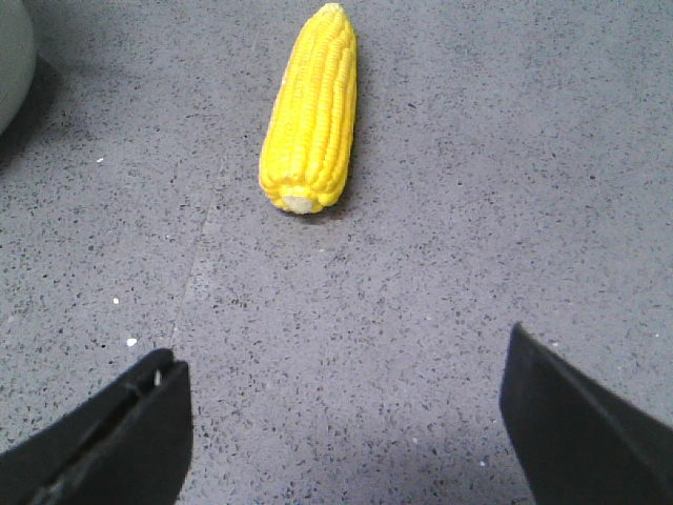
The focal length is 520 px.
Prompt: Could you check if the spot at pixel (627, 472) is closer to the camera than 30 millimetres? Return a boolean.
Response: false

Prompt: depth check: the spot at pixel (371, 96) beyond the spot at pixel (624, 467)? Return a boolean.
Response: true

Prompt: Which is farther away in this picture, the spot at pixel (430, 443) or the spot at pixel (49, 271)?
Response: spot at pixel (49, 271)

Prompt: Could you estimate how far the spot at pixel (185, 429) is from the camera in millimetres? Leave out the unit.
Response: 113

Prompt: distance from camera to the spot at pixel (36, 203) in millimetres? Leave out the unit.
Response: 325

